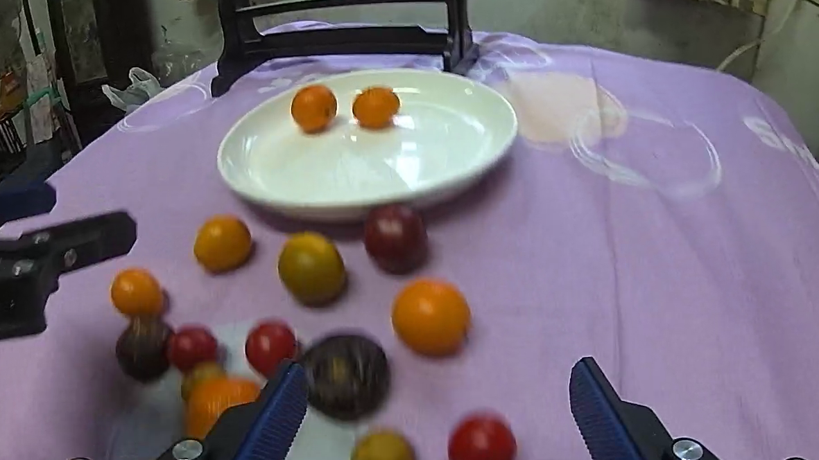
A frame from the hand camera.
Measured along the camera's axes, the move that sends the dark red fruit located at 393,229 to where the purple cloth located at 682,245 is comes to 19.3 cm right, 0.8 cm down and 1.5 cm forward.
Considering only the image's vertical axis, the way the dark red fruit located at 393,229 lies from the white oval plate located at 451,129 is down.
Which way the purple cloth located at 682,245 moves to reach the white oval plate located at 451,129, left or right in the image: left.
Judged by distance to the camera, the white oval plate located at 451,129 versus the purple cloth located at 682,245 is farther.
